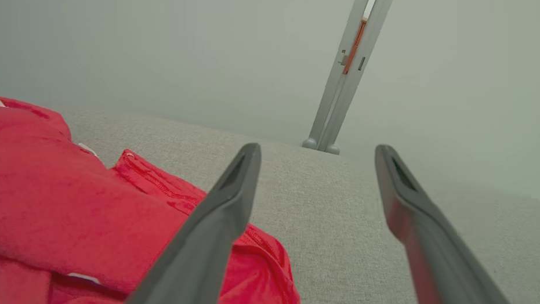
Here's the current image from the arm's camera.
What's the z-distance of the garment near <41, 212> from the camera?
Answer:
0.215 m
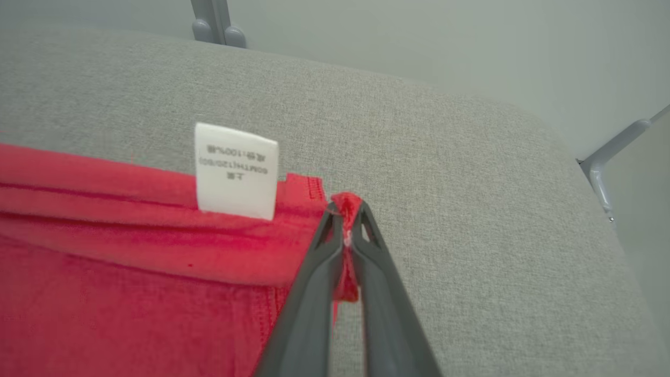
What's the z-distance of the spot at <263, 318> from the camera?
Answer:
0.127 m
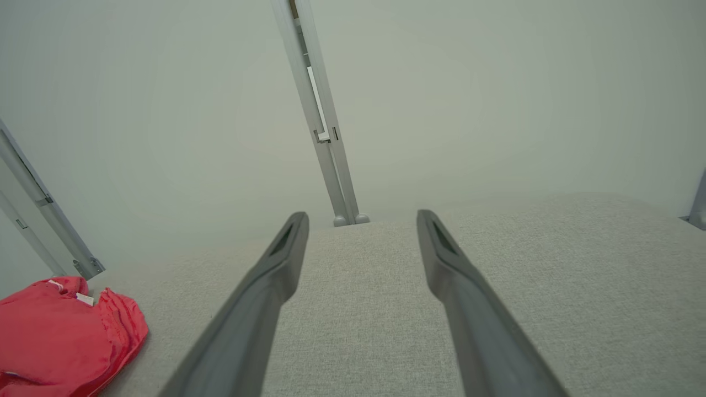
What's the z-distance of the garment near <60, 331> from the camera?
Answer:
0.340 m
